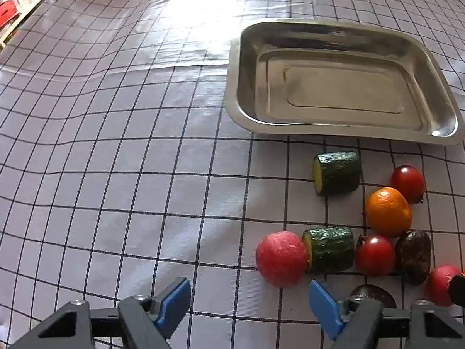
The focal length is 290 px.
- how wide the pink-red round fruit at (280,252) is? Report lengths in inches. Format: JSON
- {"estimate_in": 1.4}
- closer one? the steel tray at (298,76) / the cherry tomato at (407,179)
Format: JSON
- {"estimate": "cherry tomato"}
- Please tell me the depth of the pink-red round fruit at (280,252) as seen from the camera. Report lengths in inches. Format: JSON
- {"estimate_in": 7.8}
